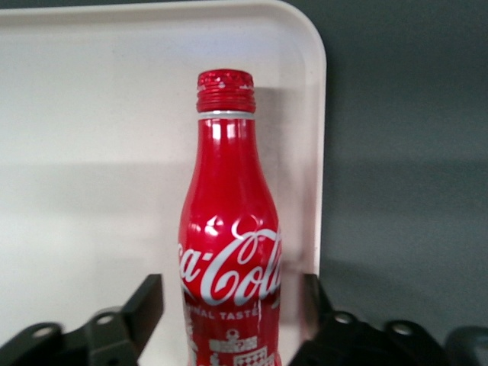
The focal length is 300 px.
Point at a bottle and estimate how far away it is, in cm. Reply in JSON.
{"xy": [229, 247], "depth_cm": 12.4}
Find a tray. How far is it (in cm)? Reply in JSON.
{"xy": [99, 79], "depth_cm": 18.3}
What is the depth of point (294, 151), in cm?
17.6
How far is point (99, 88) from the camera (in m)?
0.184
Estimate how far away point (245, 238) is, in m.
0.125
